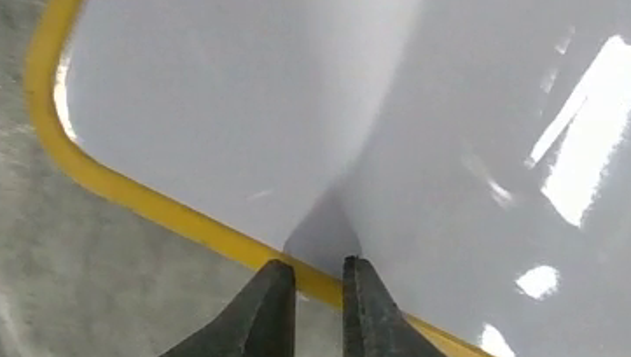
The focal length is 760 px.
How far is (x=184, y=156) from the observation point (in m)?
0.147

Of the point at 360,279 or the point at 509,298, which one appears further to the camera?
the point at 509,298

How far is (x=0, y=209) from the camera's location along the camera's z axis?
0.157m

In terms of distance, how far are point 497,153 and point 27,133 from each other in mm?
92

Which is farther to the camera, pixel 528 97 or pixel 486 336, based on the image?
pixel 486 336

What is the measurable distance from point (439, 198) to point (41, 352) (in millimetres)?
95

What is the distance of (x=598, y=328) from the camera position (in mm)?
156

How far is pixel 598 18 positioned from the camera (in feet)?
0.434

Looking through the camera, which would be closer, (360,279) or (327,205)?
(360,279)

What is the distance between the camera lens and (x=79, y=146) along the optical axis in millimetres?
148

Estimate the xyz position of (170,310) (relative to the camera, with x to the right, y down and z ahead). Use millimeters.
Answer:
(-31, 28, 163)

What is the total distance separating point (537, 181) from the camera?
14.4 centimetres

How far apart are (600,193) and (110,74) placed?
96mm

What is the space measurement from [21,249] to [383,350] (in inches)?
3.78

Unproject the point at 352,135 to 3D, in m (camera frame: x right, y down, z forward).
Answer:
(0.007, -0.008, 0.144)

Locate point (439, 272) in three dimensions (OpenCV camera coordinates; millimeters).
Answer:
(26, 19, 153)

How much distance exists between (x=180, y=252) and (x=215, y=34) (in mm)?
47

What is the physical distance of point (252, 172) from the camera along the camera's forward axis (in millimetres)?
148

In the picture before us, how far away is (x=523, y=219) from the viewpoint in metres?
0.148

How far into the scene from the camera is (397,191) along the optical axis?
14.7 cm

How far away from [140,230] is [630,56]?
10.1cm
